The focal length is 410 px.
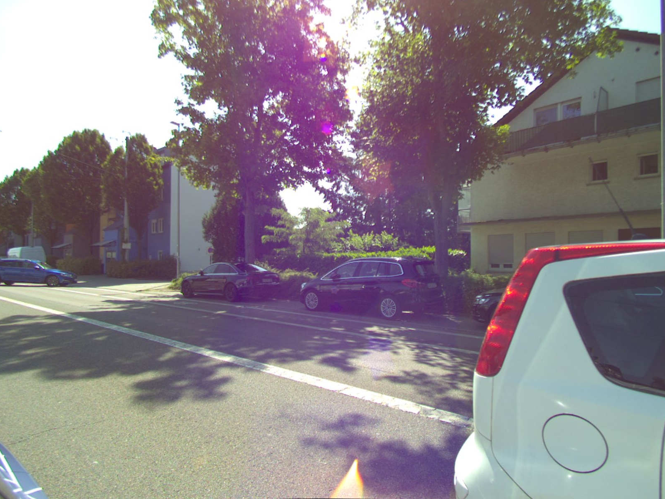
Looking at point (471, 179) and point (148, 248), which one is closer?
point (471, 179)

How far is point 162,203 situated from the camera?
35.4 meters

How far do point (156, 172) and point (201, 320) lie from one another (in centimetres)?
2552

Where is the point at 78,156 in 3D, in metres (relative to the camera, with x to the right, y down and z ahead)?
(-22.99, -8.15, 37.32)

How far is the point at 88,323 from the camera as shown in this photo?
9.10 m

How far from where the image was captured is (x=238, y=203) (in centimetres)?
2551

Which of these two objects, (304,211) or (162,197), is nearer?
(304,211)

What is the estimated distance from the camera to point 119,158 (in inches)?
1257

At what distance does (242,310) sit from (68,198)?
105ft

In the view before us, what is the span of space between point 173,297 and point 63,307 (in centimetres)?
577

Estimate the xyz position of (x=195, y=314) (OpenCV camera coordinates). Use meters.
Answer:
(-3.75, 1.74, 11.36)

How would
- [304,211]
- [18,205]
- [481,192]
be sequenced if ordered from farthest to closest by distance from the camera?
[18,205] → [304,211] → [481,192]

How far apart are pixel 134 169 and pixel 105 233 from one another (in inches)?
366

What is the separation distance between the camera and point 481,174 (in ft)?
39.3

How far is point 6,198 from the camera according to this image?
51.2 m

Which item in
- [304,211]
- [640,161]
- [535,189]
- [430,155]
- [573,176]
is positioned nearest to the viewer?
[430,155]

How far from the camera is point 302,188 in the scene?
69.9 feet

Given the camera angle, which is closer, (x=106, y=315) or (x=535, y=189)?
(x=106, y=315)

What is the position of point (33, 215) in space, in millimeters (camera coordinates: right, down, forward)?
(-33323, -3663, 45897)

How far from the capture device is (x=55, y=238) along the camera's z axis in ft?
154

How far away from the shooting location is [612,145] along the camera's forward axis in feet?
53.1

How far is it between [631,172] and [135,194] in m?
30.2

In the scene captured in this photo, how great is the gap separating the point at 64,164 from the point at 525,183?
124ft
